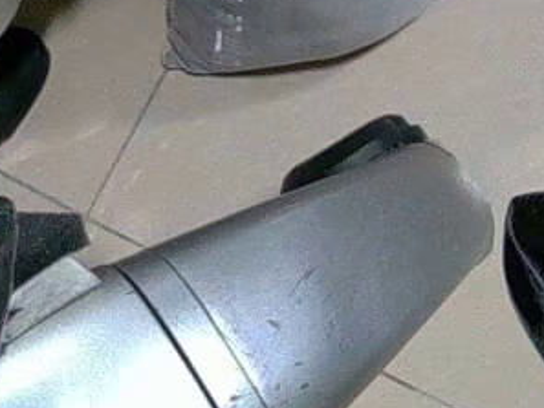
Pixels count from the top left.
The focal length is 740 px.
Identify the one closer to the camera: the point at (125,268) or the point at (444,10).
point at (125,268)
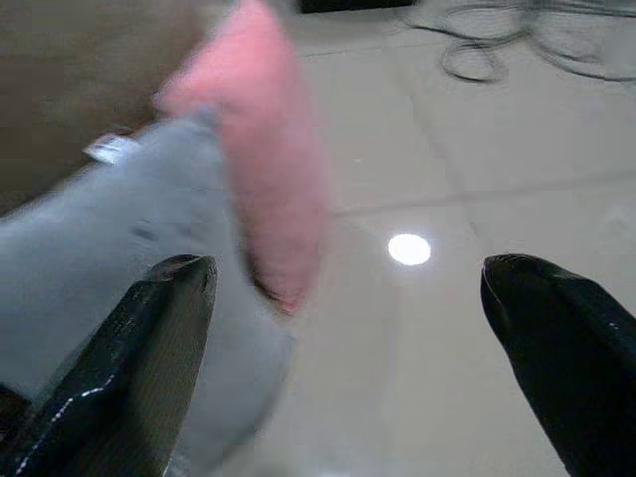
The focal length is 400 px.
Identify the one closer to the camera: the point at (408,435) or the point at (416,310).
point at (408,435)
